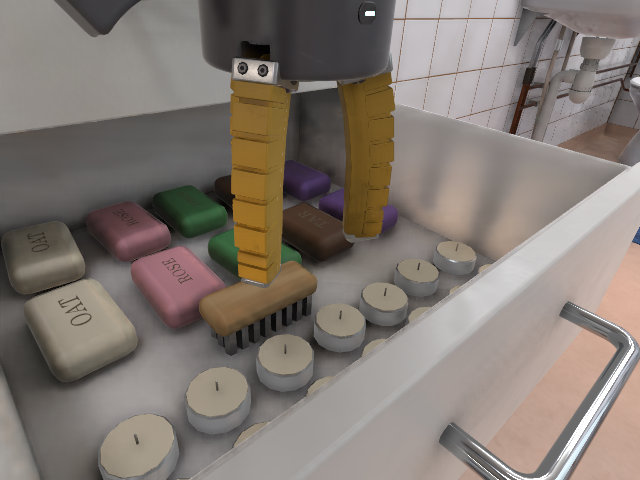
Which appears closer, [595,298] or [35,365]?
[35,365]

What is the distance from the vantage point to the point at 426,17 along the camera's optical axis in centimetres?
113.3

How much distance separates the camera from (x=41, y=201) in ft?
1.278

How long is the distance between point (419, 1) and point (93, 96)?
1045 mm

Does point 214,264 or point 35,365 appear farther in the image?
point 214,264

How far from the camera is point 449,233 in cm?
43.9

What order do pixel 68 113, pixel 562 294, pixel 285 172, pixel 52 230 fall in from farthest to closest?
pixel 285 172 → pixel 52 230 → pixel 68 113 → pixel 562 294

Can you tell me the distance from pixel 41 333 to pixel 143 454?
11.5 centimetres

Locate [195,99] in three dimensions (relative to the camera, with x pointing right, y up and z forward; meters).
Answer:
(-0.098, 0.111, 0.331)

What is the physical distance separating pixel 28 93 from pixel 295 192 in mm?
280

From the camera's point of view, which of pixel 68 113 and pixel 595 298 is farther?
pixel 595 298

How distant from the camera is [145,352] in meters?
0.289

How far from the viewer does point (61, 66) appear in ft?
0.863

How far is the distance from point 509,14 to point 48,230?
5.088 feet

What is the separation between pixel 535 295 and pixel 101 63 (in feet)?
0.954

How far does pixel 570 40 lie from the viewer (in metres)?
1.770

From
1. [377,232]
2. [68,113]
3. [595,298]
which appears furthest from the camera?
[595,298]

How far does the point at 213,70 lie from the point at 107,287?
196 millimetres

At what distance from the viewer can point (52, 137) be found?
1.227 feet

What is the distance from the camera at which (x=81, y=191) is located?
16.13 inches

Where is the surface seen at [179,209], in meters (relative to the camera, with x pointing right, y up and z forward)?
(-0.138, 0.030, 0.414)

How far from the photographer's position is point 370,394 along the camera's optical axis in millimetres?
112

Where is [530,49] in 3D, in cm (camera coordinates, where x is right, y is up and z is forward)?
(80.9, 73.2, 161.5)
